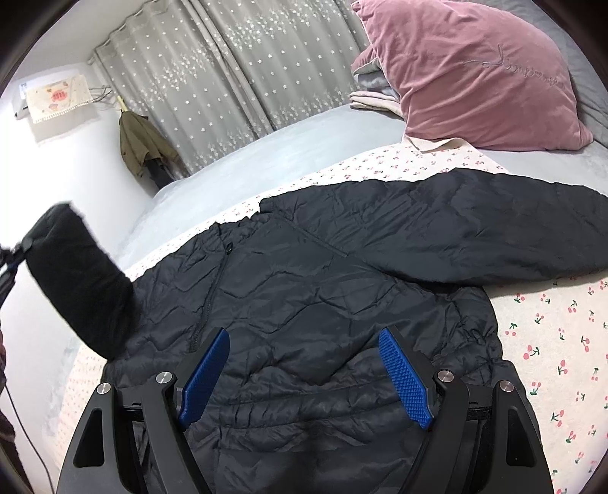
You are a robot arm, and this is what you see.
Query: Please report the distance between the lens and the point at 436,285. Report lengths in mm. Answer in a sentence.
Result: Measured from the camera, the point at 436,285 is 189 mm away.
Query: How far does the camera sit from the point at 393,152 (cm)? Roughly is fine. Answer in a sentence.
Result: From the viewpoint of this photo, the point at 393,152 is 44 cm away.
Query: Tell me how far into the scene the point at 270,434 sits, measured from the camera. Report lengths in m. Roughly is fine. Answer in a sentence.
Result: From where the picture was taken, the point at 270,434 is about 0.15 m away.
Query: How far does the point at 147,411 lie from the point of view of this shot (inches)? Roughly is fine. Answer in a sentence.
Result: The point at 147,411 lies at roughly 2 in from the camera.
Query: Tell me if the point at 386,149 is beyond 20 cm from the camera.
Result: Yes.
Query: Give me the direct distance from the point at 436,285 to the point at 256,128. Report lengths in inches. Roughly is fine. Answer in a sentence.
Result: The point at 436,285 and the point at 256,128 are 88 in apart.
